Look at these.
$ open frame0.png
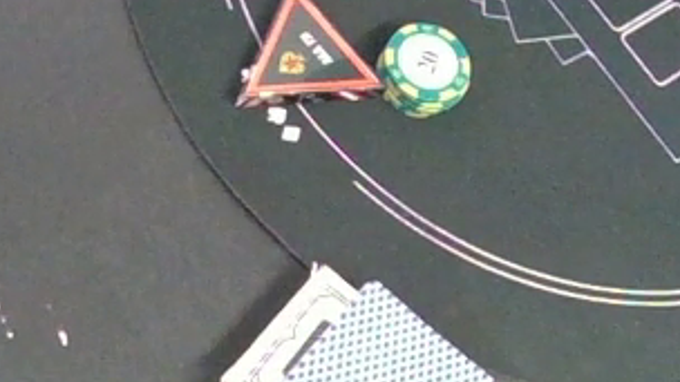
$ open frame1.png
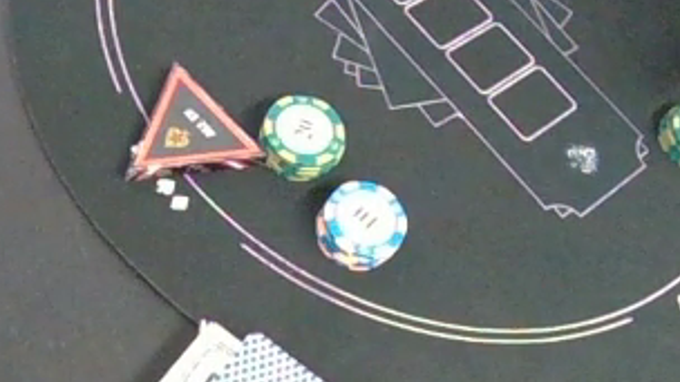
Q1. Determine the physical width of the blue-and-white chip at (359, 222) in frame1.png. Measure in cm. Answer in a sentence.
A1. That'd be about 4.1 centimetres.

